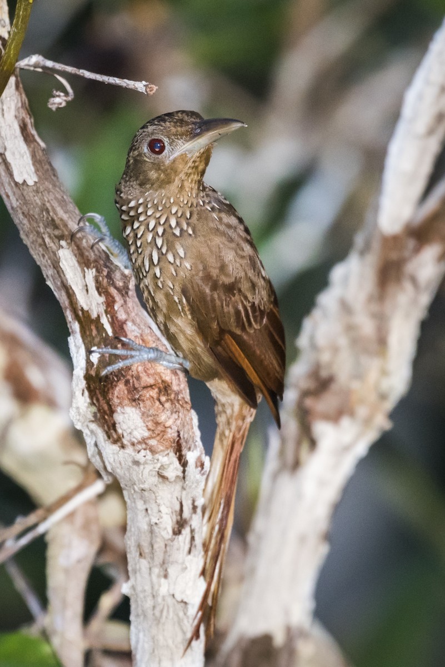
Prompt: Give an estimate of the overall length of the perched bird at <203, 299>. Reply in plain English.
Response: I'd say 225 mm.

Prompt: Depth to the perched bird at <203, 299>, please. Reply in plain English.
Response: About 482 mm from the camera.

